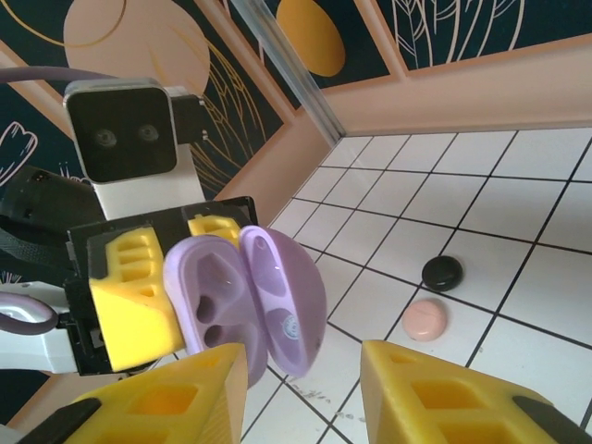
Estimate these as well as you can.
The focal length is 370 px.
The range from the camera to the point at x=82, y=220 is 9 inches.
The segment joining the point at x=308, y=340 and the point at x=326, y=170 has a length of 29 inches.
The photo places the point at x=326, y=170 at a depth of 32 inches.
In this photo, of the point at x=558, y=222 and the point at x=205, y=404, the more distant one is the point at x=558, y=222.
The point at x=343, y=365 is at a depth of 18 inches.
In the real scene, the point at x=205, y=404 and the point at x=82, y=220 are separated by 8 inches, point to point.
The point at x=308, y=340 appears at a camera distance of 4 inches.
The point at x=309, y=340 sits 4 inches from the camera.
